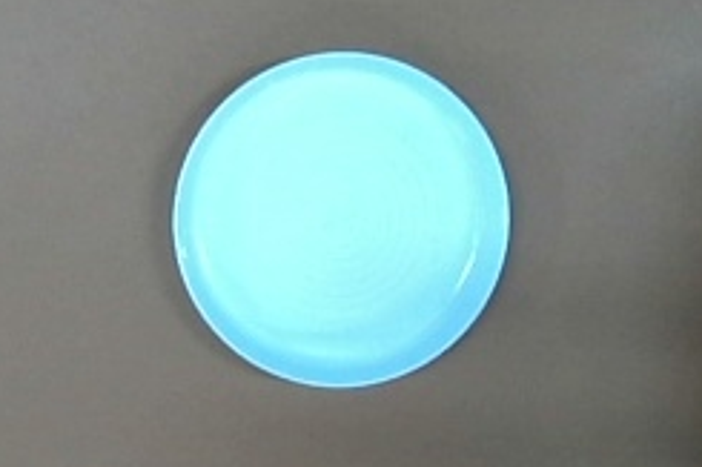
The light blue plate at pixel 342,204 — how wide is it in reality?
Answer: About 18.4 centimeters
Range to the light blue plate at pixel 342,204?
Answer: About 62.7 centimeters
